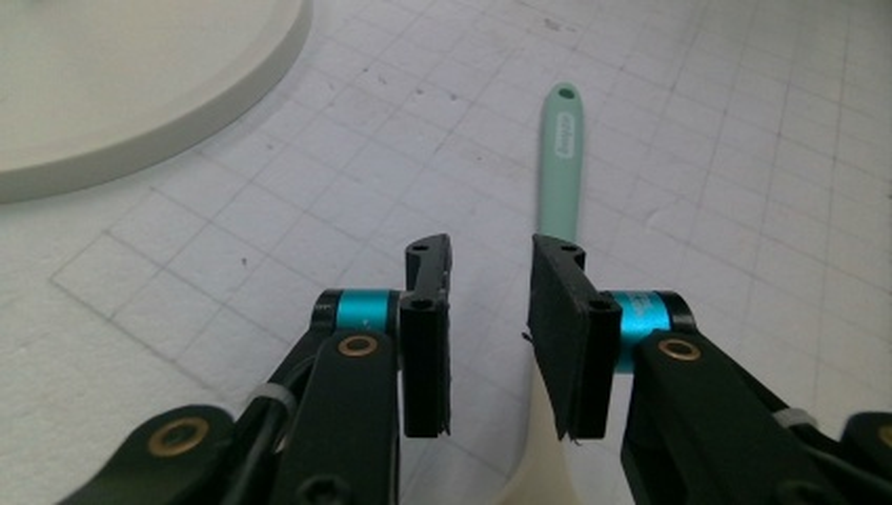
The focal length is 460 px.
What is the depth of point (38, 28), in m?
0.170
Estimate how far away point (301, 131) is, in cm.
17.1
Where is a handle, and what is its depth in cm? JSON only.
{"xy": [562, 158], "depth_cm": 16.9}
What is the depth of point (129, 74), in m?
0.163
